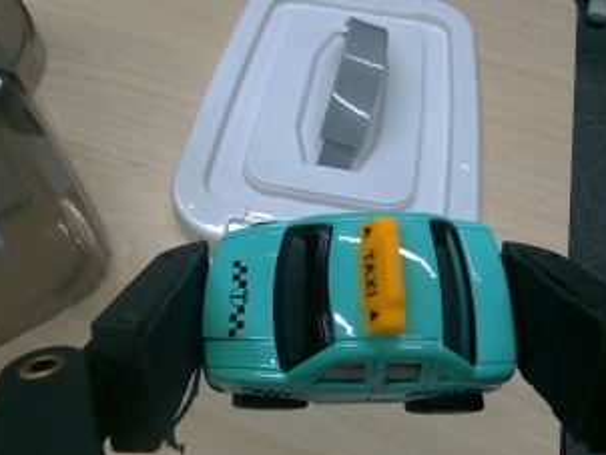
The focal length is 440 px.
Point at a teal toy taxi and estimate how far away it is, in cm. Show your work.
Location: (358, 305)
Edges: (203, 307), (510, 307)
Apparent size = 510 − 203 = 307 px
Physical size ≈ 5.9 cm
Distance from the camera = focal length × physical size / apparent size = 440 × 5.9 / 307 = 8.5 cm
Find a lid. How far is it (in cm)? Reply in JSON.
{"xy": [344, 111], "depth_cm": 23.9}
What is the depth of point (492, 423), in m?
0.195
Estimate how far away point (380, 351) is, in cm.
7.5
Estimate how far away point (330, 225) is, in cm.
8.4
